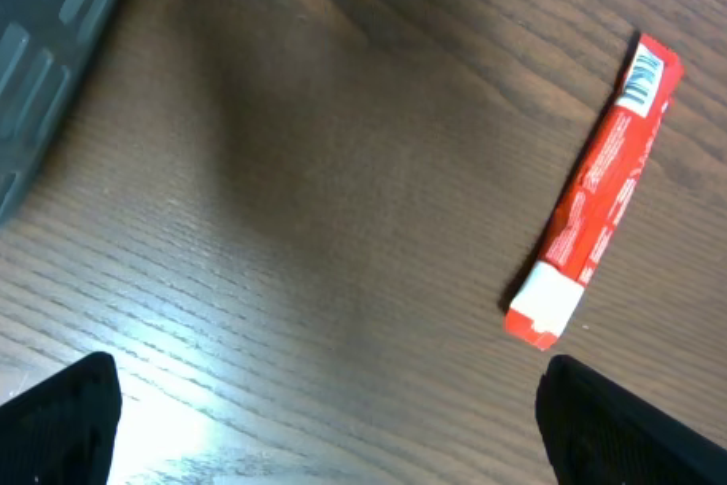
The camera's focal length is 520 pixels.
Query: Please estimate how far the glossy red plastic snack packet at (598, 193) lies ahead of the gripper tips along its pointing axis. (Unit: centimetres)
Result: Something like 14.3 cm.
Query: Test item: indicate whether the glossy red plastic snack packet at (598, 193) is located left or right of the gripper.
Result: Right!
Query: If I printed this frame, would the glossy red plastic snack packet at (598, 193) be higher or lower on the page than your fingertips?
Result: In the frame, the glossy red plastic snack packet at (598, 193) appears higher than the fingertips.
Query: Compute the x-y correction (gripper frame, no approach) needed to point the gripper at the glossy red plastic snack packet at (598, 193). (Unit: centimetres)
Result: The gripper should go 12.6 cm to the right and 2.9 cm down.
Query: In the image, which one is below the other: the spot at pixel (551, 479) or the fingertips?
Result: The spot at pixel (551, 479) appears below the fingertips in the image.
